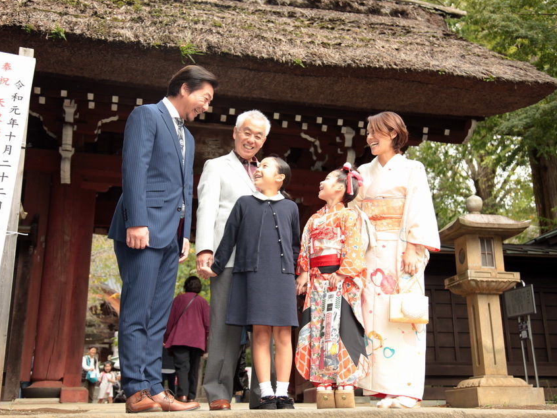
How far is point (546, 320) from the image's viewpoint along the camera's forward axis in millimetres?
8783

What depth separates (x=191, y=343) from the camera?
5.88 m

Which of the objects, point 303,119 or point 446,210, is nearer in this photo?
point 303,119

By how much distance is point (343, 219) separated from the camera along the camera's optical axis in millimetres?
3212

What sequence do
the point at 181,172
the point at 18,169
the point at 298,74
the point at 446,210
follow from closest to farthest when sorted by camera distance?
the point at 181,172 → the point at 18,169 → the point at 298,74 → the point at 446,210

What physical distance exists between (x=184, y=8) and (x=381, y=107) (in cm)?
243

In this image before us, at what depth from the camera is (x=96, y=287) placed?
23117 millimetres

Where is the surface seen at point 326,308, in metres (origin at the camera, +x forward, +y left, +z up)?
(3.13, -0.26, -0.54)

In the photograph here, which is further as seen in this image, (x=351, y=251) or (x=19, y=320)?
(x=19, y=320)

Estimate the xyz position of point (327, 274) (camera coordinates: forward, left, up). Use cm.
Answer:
(319, -27, -36)

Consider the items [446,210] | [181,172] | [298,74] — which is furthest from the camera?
[446,210]

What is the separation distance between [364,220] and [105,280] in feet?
68.3

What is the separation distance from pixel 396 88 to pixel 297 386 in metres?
3.84

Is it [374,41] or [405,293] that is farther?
[374,41]

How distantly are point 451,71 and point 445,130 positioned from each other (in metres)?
1.08

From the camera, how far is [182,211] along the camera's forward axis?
3076mm

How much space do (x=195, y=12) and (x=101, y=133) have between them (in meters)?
2.01

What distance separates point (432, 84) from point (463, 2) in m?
8.95

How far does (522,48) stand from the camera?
31.4 feet

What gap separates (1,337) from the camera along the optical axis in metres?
3.88

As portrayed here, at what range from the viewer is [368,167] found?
11.8 ft

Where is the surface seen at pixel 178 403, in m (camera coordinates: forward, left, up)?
(2.75, 0.47, -0.92)

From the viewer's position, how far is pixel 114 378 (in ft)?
41.7
